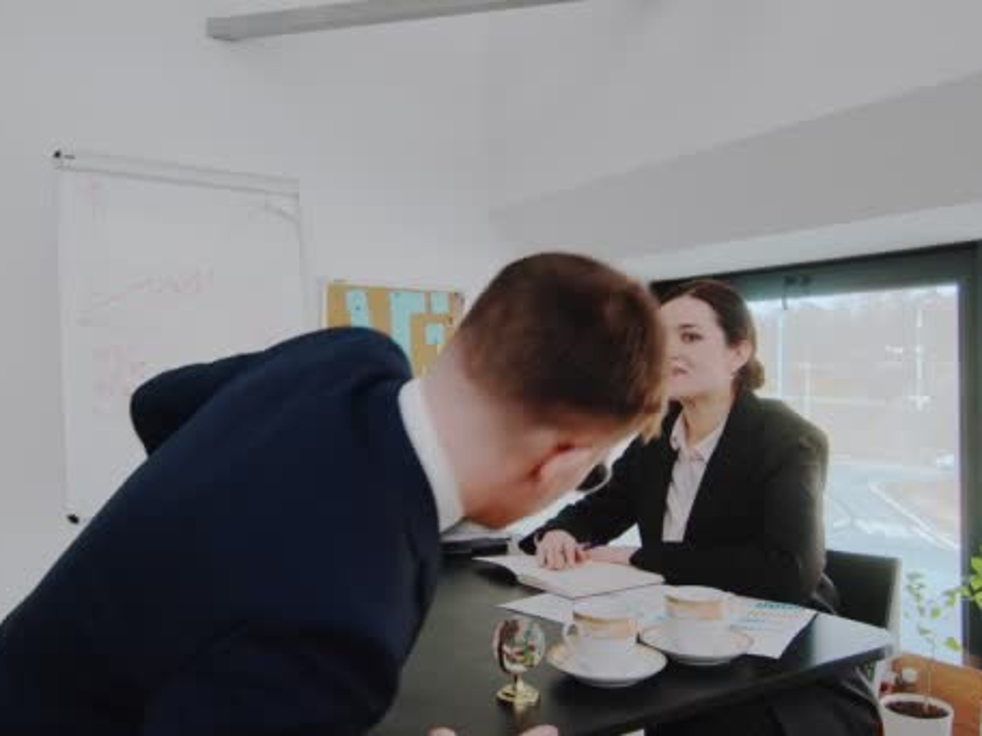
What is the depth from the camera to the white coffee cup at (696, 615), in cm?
118.7
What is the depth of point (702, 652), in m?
1.164
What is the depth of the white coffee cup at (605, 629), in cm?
108.6
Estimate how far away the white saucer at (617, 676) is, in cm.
108.9
